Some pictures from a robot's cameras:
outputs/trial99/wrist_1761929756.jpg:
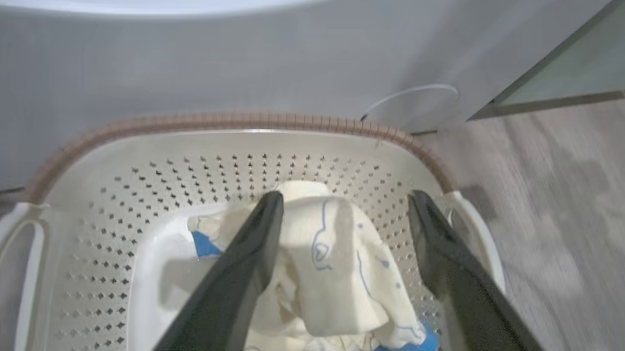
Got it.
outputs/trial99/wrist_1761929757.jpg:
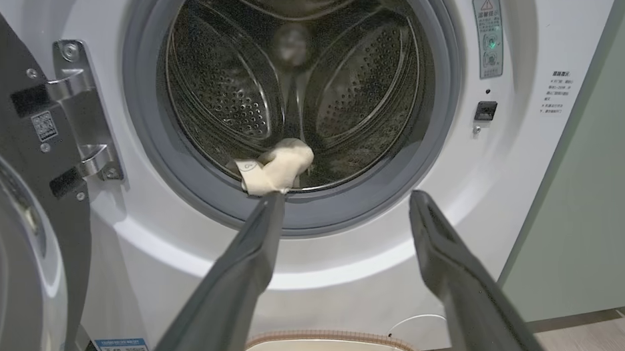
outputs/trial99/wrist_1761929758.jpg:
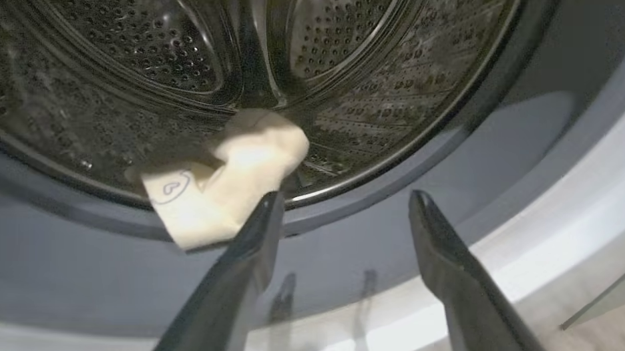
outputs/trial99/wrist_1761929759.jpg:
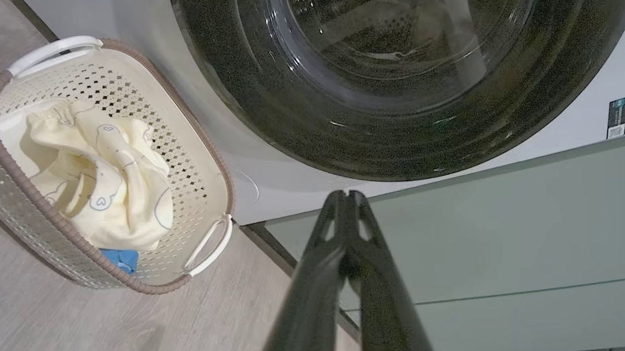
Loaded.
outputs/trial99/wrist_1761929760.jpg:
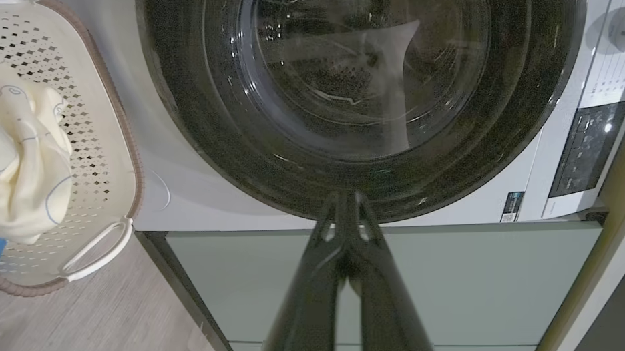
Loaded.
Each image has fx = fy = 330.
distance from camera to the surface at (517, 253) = 21.6 inches
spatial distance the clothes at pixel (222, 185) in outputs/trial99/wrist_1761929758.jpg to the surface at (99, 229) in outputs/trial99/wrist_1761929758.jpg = 3.1 inches
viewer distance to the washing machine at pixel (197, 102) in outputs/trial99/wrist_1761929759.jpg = 20.4 inches
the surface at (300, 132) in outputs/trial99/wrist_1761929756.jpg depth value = 10.2 inches
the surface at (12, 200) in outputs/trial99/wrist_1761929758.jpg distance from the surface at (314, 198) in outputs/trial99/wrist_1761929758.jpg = 6.7 inches
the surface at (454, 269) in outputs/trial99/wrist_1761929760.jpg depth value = 23.9 inches
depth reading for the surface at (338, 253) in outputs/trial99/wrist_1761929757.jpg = 17.9 inches
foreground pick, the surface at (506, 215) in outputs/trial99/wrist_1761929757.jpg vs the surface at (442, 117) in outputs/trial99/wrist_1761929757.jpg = The surface at (442, 117) in outputs/trial99/wrist_1761929757.jpg
